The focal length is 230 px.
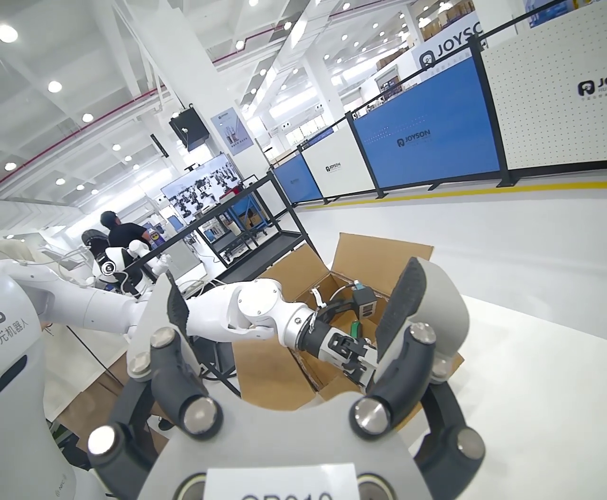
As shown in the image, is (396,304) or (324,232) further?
(324,232)

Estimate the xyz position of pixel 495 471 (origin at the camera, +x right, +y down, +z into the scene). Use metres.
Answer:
(0.281, 0.314, 0.306)

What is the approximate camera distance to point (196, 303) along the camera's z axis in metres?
0.46

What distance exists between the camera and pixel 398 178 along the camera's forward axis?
264.7 centimetres

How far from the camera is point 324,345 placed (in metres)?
0.34

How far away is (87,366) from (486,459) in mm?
1165

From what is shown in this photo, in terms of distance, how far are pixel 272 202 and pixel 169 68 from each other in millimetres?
2702

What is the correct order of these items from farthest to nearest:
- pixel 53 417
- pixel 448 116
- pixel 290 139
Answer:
1. pixel 290 139
2. pixel 448 116
3. pixel 53 417

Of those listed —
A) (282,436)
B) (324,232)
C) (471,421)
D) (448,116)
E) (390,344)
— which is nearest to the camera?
(282,436)

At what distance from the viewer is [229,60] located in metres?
4.37

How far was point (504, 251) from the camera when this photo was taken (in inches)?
54.37

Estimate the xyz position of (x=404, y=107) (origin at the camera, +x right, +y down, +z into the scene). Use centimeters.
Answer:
(98.6, -139.0, 212.7)

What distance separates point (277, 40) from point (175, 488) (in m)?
6.17

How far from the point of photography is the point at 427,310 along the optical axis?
0.08 metres

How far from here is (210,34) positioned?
3858mm

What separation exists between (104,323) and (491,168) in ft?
8.86

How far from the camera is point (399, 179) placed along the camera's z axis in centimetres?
263.9

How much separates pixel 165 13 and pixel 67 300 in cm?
501.2

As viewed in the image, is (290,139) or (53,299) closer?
(53,299)

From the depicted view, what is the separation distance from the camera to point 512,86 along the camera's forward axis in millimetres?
1503

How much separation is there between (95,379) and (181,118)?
423.9 centimetres

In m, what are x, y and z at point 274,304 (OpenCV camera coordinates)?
(-0.045, 0.089, 0.393)
